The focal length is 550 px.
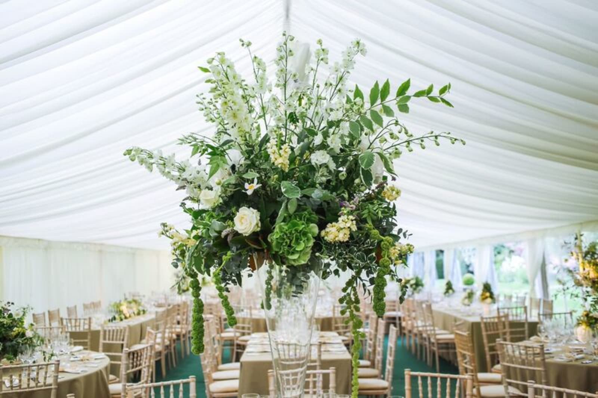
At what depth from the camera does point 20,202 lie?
5.74m

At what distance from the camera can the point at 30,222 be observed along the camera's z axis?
7.01 meters

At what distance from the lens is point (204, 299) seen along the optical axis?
13.6 m

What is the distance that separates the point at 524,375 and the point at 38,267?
8.27 meters

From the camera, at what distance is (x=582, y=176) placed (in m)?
5.43

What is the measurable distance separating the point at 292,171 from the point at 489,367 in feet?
20.2

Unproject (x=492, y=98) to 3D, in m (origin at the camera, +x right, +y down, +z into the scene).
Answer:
(1.45, -0.76, 4.12)

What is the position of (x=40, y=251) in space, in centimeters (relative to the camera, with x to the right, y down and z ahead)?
(-473, 96, 1009)

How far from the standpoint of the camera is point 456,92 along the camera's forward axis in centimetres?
429

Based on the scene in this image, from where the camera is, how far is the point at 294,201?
1.68 meters

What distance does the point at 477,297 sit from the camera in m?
11.7

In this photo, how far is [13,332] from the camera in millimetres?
4555

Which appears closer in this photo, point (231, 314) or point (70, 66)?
point (231, 314)

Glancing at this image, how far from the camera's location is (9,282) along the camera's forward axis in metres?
8.87

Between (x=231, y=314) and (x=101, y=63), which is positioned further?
(x=101, y=63)

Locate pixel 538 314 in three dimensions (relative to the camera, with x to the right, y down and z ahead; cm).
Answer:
(324, 156, 744)

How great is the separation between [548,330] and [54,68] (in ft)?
18.8

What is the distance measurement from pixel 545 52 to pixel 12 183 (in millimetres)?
4496

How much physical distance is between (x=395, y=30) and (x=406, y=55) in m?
0.33

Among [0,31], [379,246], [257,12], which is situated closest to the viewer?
[379,246]

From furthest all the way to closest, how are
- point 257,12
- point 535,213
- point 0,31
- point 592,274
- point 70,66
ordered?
point 535,213
point 592,274
point 257,12
point 70,66
point 0,31

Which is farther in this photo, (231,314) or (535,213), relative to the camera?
(535,213)

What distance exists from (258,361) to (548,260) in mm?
7389
